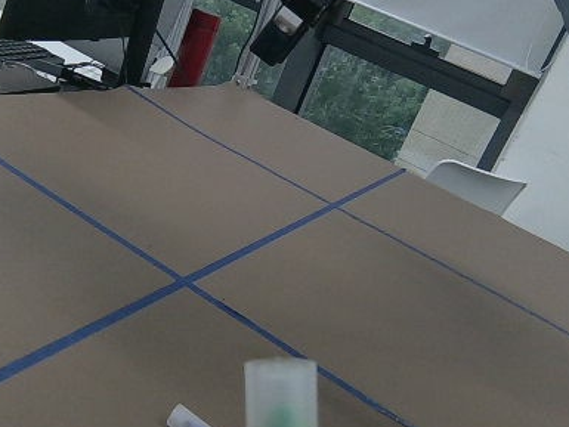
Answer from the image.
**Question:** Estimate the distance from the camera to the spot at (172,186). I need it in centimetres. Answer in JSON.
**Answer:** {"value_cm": 81.6}

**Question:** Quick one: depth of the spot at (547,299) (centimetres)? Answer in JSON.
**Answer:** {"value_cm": 98.6}

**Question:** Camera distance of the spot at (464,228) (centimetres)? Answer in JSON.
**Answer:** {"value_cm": 114.5}

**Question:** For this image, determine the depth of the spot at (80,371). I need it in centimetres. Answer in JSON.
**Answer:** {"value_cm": 46.2}

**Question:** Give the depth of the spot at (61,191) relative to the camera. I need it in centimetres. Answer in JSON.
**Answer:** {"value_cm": 68.9}

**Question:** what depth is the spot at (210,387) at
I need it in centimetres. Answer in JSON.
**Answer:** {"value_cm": 50.6}

